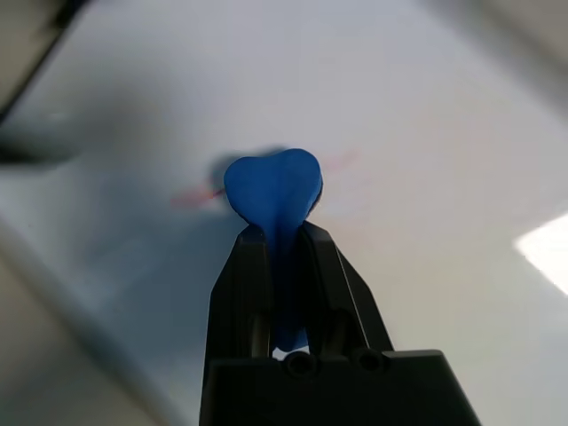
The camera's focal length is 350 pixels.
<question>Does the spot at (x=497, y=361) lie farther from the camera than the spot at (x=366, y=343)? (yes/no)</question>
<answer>Yes</answer>
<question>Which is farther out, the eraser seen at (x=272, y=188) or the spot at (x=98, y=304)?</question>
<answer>The spot at (x=98, y=304)</answer>
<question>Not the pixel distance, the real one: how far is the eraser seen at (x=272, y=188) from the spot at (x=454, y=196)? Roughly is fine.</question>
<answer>9 cm</answer>
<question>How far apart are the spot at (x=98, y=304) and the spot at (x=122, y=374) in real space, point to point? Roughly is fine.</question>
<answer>4 cm</answer>
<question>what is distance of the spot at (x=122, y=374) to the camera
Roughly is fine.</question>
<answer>18 cm</answer>
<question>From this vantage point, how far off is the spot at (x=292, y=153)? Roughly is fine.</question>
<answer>16 cm</answer>
